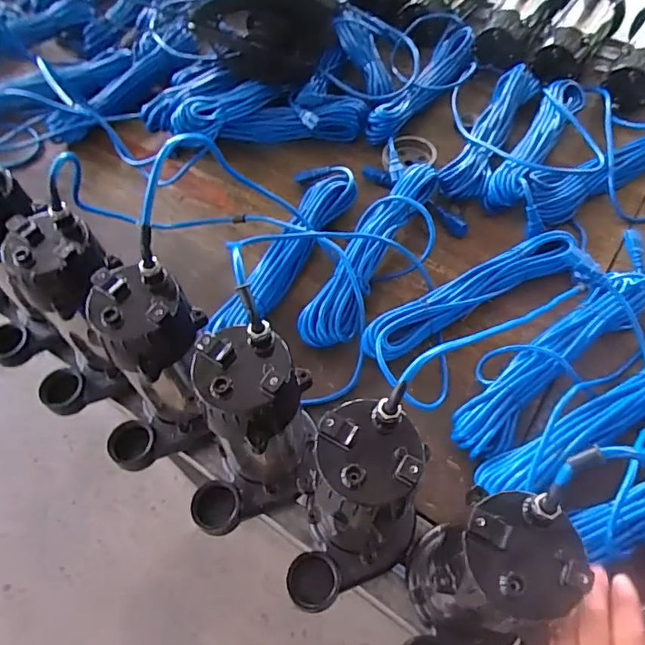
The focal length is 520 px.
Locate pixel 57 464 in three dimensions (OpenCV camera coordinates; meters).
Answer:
(-0.747, 0.399, 1.452)

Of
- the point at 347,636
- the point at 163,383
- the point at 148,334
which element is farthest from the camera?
the point at 347,636

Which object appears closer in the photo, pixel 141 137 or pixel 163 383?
pixel 163 383

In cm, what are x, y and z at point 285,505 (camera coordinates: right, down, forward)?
(-4.3, 21.0, 59.2)

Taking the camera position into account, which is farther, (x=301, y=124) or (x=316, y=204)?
(x=301, y=124)

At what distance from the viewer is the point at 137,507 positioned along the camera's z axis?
138.3 centimetres

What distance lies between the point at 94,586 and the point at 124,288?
3.672 feet

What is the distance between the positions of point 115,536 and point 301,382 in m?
1.131

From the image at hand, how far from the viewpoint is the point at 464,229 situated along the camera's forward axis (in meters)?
0.797

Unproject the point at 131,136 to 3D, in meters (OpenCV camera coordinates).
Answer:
(-0.361, -0.351, 0.974)

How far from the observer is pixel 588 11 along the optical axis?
40.94 inches

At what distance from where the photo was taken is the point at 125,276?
0.497m

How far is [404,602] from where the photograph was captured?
0.554m

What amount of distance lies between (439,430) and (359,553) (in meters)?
0.190

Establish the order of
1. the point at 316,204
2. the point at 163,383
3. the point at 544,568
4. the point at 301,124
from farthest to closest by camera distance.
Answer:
the point at 301,124 → the point at 316,204 → the point at 163,383 → the point at 544,568

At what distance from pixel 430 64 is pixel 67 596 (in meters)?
1.479

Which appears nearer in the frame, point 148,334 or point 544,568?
point 544,568

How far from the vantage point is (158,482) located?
1443mm

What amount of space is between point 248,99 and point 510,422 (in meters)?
0.712

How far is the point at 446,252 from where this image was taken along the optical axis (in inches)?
31.33

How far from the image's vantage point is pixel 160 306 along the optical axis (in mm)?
474

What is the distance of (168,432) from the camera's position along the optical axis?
0.630m

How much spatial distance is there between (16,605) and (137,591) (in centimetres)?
29.6
